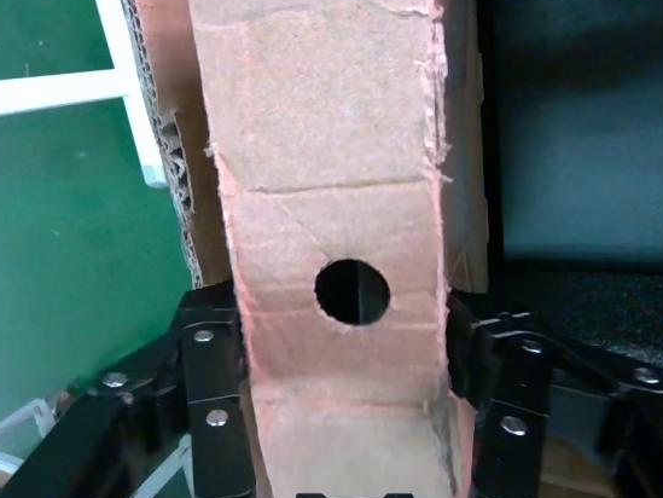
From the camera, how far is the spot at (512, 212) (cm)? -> 49.3 cm.
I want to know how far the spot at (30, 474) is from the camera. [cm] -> 7.9 cm.
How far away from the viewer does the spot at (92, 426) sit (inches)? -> 3.5 in.
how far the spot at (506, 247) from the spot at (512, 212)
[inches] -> 1.4 in.
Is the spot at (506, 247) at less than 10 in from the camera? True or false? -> False.
